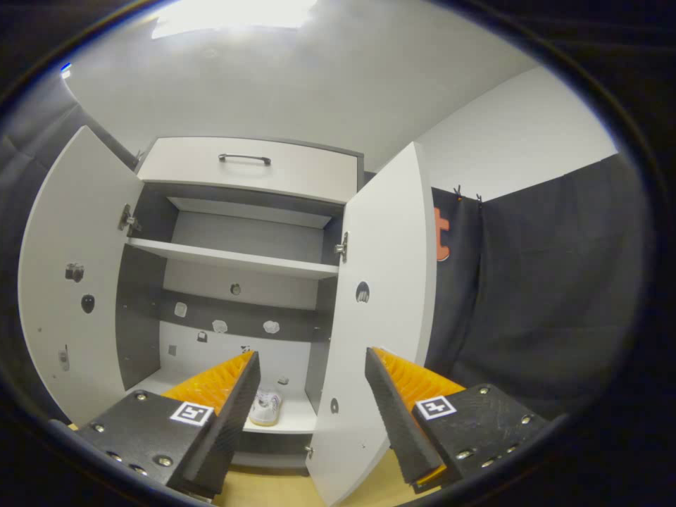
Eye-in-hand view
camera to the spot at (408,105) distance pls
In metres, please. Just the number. 1.406
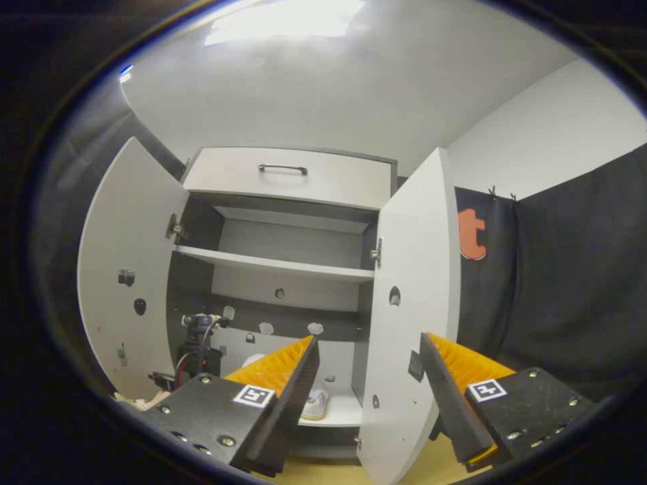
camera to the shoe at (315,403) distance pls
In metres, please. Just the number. 0.461
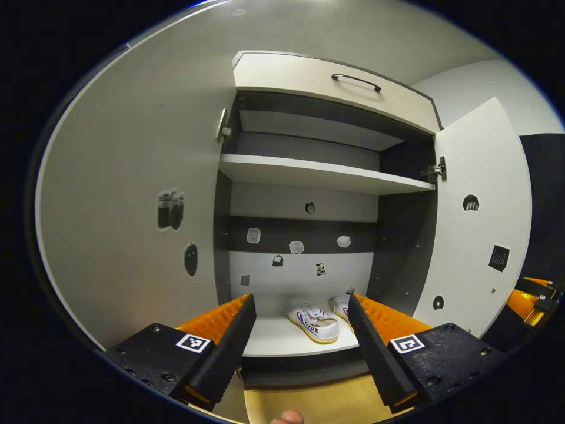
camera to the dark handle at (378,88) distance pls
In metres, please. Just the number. 0.287
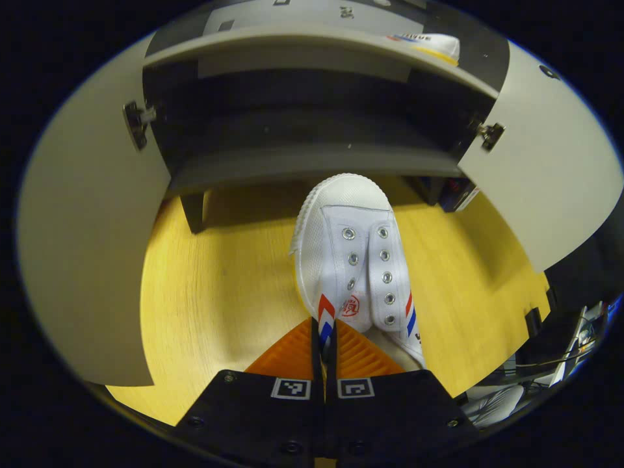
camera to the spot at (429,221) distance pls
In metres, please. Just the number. 0.286
